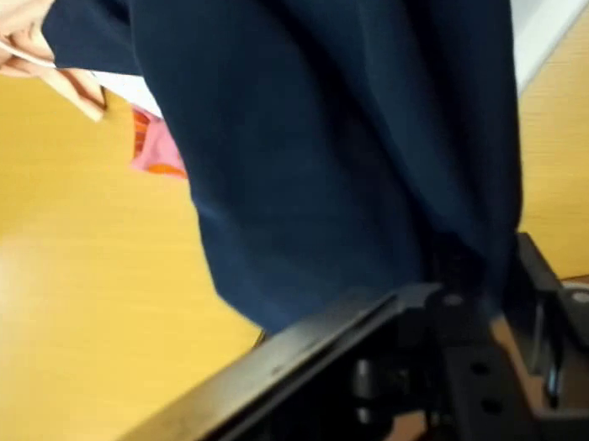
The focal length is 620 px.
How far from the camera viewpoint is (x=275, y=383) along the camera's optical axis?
10.3cm

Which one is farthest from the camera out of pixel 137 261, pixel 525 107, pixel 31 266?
pixel 31 266

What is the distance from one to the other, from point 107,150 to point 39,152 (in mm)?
94

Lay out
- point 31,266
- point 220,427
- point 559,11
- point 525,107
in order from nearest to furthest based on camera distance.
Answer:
point 220,427
point 559,11
point 525,107
point 31,266

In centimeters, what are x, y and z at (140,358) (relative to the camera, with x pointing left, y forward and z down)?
(22.1, 94.6, 20.2)

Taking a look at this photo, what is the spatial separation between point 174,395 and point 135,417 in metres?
0.126

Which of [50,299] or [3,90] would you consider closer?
[3,90]

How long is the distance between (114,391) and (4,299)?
21.8 centimetres

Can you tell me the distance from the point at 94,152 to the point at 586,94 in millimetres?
522

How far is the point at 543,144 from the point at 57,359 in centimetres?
82.3

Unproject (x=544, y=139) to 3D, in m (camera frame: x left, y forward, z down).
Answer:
(-0.222, 0.525, -0.072)

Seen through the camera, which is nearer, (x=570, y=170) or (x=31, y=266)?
(x=570, y=170)

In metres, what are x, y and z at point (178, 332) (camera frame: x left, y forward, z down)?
(0.155, 0.878, 0.153)

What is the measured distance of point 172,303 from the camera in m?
0.844

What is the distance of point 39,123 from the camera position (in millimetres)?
728

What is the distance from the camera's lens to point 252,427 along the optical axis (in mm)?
95

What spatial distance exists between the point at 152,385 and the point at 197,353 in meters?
0.138

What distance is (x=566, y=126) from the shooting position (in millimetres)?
510

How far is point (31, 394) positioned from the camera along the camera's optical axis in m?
1.129

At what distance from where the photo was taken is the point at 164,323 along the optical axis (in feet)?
2.872

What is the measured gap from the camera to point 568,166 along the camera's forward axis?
1.743 ft

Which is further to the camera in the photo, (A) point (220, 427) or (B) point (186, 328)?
(B) point (186, 328)

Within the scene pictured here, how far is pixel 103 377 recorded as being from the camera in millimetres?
1014
